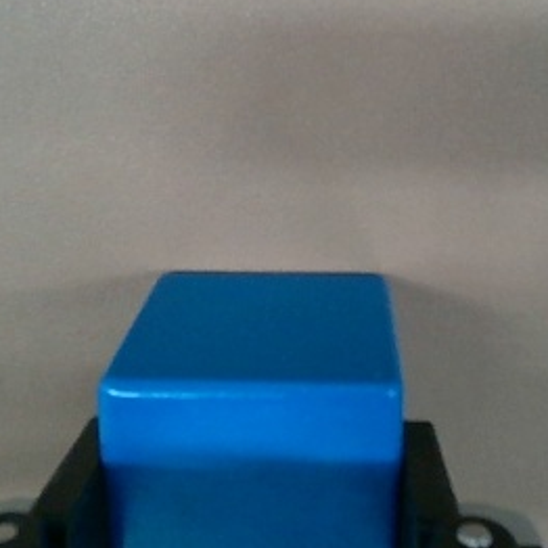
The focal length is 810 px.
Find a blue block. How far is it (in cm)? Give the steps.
Position in the image: (254, 392)
Endpoints: (103, 452), (400, 452)
Size in the image = 400 - 103 = 297 px
Physical size ≈ 5.0 cm
Distance = focal length * physical size / size in the image = 810 * 5.0 / 297 = 13.6 cm
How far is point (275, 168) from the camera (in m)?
0.168
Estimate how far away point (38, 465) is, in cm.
18.6
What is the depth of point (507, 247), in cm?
17.1
